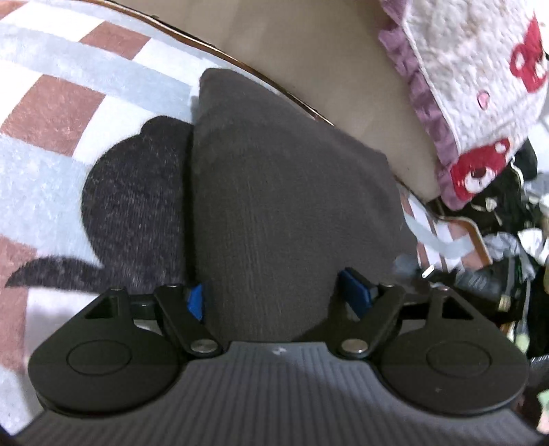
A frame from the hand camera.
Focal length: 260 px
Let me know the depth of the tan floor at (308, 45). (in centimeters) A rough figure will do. Around 31 centimeters
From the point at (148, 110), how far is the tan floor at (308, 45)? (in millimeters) Around 251 millimeters
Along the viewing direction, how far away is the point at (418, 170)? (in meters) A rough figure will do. Around 0.56 meters
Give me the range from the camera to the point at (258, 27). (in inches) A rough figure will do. Around 11 inches
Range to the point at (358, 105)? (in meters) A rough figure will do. Around 0.40 meters
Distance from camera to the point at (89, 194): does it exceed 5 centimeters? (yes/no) Yes
